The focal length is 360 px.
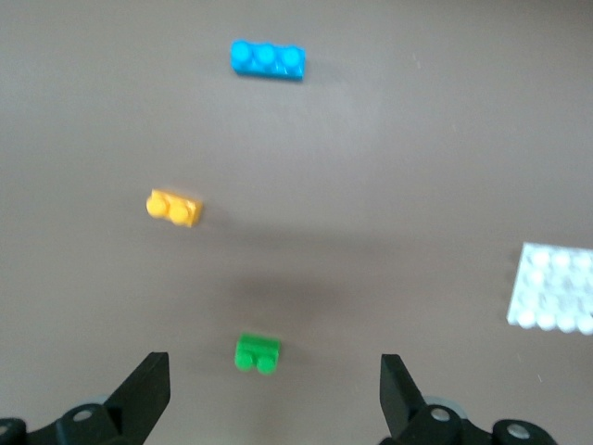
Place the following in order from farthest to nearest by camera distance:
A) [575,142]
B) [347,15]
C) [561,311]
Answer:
[561,311] > [575,142] > [347,15]

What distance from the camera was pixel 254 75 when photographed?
19.59 inches

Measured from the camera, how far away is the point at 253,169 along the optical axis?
0.524m

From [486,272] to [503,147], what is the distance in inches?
7.42

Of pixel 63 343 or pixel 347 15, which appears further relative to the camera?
pixel 63 343

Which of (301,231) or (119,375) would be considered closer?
(301,231)

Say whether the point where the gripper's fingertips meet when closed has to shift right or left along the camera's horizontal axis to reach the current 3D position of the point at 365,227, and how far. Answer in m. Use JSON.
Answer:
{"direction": "right", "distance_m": 0.110}

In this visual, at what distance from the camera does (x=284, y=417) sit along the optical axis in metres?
0.604

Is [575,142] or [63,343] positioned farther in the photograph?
[63,343]

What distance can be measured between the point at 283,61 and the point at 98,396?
23.55 inches

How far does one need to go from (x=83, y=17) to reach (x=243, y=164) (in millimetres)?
289

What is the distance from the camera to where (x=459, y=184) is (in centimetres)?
52.7

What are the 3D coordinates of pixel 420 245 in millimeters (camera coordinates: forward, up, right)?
(545, -28, 184)

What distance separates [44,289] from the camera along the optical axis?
0.560 meters

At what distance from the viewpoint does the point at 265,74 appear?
1.586 feet

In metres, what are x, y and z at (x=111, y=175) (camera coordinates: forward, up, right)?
(0.526, 0.075, -0.276)

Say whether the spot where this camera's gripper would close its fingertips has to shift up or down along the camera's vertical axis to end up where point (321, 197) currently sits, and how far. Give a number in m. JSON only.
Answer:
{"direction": "up", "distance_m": 0.106}

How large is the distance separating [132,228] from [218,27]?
31.3cm

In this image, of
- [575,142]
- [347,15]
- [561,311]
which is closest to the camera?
[347,15]

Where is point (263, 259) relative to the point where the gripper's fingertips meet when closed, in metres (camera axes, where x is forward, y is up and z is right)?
(0.386, 0.012, -0.044)

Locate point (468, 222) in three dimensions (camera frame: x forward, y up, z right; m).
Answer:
(0.539, 0.007, 0.254)

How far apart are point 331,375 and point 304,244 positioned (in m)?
0.227

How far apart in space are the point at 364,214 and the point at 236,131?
0.730 feet

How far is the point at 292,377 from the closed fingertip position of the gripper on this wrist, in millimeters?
464

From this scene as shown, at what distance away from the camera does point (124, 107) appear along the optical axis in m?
0.507

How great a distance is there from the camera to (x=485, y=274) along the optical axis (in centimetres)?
55.5

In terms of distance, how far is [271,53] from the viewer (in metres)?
0.450
